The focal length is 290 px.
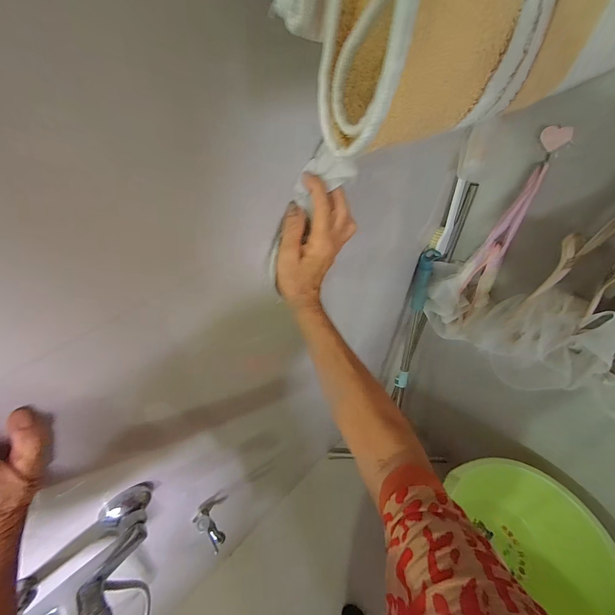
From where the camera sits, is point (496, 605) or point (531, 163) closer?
point (496, 605)

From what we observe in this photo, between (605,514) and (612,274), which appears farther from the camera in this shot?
(605,514)

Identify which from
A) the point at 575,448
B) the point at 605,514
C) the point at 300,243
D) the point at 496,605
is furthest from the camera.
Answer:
the point at 575,448

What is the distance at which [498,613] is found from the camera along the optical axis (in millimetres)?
166

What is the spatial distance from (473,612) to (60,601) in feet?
1.45

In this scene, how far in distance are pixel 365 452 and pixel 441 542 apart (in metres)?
0.11

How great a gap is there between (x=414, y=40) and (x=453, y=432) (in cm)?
110.9

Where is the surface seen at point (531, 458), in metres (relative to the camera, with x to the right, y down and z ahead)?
(0.622, 0.419, 0.809)

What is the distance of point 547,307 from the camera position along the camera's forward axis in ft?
1.64

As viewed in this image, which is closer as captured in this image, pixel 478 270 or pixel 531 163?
pixel 531 163

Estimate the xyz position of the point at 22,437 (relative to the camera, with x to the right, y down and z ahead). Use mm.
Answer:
(-231, 105, 235)

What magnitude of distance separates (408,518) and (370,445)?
3.11 inches

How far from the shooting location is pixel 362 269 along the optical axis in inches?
20.48

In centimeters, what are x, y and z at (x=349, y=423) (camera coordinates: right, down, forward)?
(4.6, 12.7, 31.8)

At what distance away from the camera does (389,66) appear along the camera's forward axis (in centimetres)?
9.8

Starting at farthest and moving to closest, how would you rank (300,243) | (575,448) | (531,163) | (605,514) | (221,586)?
(575,448)
(221,586)
(605,514)
(531,163)
(300,243)

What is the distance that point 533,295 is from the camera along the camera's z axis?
1.680 ft

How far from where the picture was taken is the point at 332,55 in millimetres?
126

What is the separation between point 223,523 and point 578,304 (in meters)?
1.13

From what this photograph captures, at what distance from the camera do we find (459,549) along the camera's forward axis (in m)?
0.20

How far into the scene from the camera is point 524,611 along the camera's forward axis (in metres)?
0.17

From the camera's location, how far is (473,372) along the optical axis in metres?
0.89

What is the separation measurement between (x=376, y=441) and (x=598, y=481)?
1199mm
